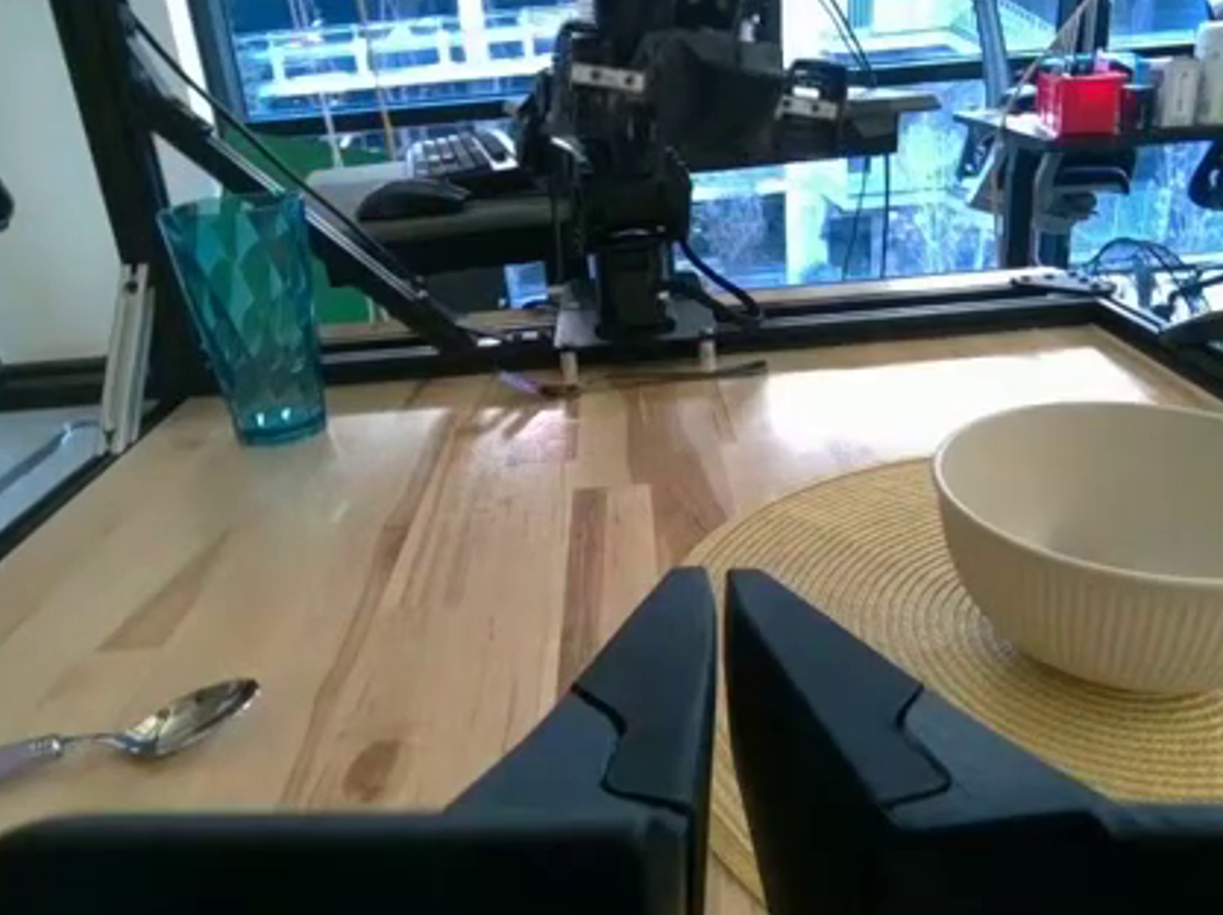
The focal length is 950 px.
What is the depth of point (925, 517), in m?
0.482
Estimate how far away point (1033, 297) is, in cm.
81.4
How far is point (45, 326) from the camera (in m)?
3.062
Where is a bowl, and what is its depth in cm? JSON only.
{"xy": [1162, 538], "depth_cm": 39.8}
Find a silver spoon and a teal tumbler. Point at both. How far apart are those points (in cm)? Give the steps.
Silver spoon: pixel (192, 717), depth ≈ 37.6 cm
Teal tumbler: pixel (239, 236), depth ≈ 59.7 cm
Offset in the image plane ≈ 25.1 cm
Depth offset = 59.7 − 37.6 = 22.1 cm
Total distance = √(offset in the image plane² + depth offset²) = √(25.1² + 22.1²) = 33.4 cm
